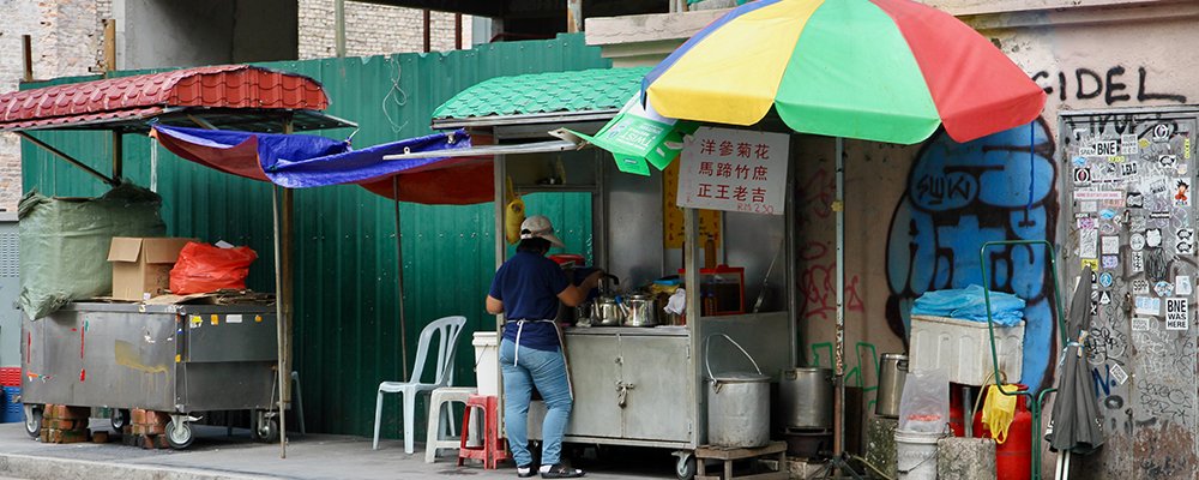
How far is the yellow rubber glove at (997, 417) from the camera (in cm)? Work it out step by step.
Edge pixels: (1008, 383), (999, 444)
Physical size ≈ 36.9 cm
Size in pixels = √((1008 - 999)² + (444 - 383)²) = 62 px
Focal length ≈ 1670 px
Depth = focal length · physical size / size in pixels = 1670 · 36.9 / 62 = 993.9 cm
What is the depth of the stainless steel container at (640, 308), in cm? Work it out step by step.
Edge pixels: (619, 306), (656, 306)
Physical size ≈ 24.5 cm
Size in pixels = 656 - 619 = 37 px
Depth = focal length · physical size / size in pixels = 1670 · 24.5 / 37 = 1105.8 cm
